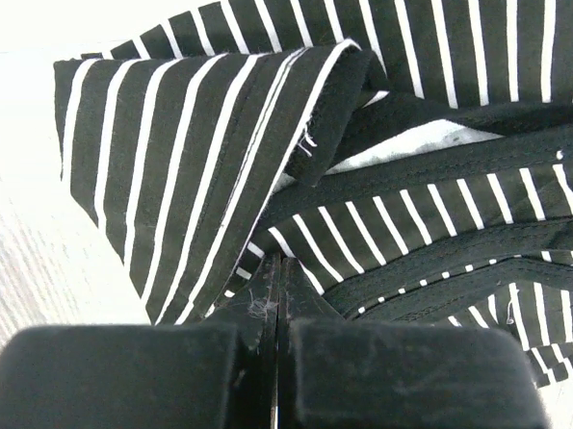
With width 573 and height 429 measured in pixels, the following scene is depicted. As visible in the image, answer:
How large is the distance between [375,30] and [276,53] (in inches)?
1.22

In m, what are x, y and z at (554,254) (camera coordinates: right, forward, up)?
(0.103, 0.145, -0.015)

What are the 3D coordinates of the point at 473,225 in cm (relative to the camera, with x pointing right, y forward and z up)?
(6.9, 14.0, -0.4)

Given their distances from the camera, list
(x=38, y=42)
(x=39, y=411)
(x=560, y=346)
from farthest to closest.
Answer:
(x=560, y=346)
(x=38, y=42)
(x=39, y=411)

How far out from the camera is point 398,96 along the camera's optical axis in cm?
11.9

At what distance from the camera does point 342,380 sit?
32 millimetres

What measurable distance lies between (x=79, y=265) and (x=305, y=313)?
10.3 cm

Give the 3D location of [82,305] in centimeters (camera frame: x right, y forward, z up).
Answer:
(-8.5, 15.4, -3.8)

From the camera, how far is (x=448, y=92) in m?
0.122

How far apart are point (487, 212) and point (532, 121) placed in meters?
0.033

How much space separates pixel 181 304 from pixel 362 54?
10.5 centimetres

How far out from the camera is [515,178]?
0.129 metres

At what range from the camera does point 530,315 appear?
16.0 cm

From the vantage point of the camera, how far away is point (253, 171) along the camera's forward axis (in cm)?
11.1

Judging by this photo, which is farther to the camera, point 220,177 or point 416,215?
point 416,215

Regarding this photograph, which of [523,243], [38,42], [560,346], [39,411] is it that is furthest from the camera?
[560,346]

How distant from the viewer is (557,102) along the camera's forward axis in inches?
4.81

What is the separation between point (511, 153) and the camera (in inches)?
4.93

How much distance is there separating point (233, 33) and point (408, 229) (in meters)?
0.089

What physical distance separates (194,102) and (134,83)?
20mm

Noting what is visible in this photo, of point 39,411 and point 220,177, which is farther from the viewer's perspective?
point 220,177

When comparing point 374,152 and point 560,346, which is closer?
point 374,152

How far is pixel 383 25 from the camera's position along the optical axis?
0.112 m
